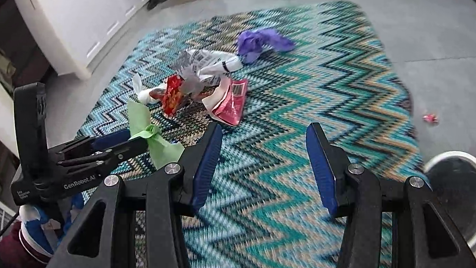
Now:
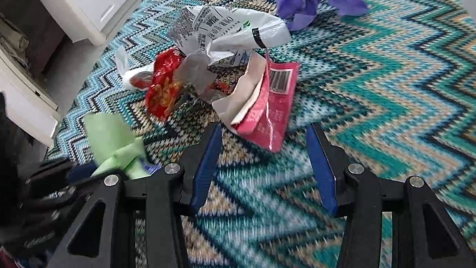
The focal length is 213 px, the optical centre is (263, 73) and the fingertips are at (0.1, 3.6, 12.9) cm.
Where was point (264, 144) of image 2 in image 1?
[230, 121]
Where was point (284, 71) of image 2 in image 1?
[240, 84]
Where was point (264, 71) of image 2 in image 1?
[229, 85]
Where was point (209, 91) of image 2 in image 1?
[199, 96]
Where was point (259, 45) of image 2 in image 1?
[226, 71]
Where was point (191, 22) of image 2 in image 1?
[188, 59]
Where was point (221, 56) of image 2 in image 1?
[205, 77]
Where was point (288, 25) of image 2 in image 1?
[243, 59]
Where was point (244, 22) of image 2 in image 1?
[217, 58]
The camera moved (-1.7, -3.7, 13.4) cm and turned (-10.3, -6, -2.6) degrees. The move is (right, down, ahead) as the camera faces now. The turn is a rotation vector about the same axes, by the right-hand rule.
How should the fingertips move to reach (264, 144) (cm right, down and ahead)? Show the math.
Match in image 1: (230, 121)
Lens distortion: small
Without the rotation = (230, 121) rotated by (10.3, 6, 2.6) degrees = (252, 81)
Shift in y = 81 − 144 = -63 px
Pixels from centre = 81 − 73 = 8 px
Depth = (focal length × move down − pixels from centre × move ahead) / shift = (213 × (-3.7) − 8 × 13.4) / (-63) = (-788.1 − 107.2) / (-63) = -895.3 / (-63) = 14.2 cm
Right of the camera ≈ 0.1 cm
Down from the camera ≈ 4.9 cm
Offset = (right, down, depth) − fingertips = (0.1, 4.9, 14.2) − (0.1, 3.6, 12.9) = (0.0, 1.3, 1.3) cm
Between the fingers? maybe
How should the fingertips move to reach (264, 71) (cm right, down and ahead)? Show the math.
Match in image 1: (229, 85)
Lens distortion: small
Without the rotation = (229, 85) rotated by (10.3, 6, 2.6) degrees = (252, 46)
Shift in y = 46 − 71 = -25 px
Pixels from centre = 46 − 73 = -27 px
Depth = (focal length × move down − pixels from centre × move ahead) / shift = (213 × (-3.7) − (-27) × 13.4) / (-25) = (-788.1 − (-361.8)) / (-25) = -426.3 / (-25) = 17.1 cm
Right of the camera = (x − centre x) × depth / focal length = (264 − 263) × 17.1 / 213 = 0.1 cm
Down from the camera = (y − centre y) × depth / focal length = (71 − 73) × 17.1 / 213 = -0.2 cm
Offset = (right, down, depth) − fingertips = (0.1, -0.2, 17.1) − (0.1, 3.6, 12.9) = (0.0, -3.8, 4.2) cm
Between the fingers? no
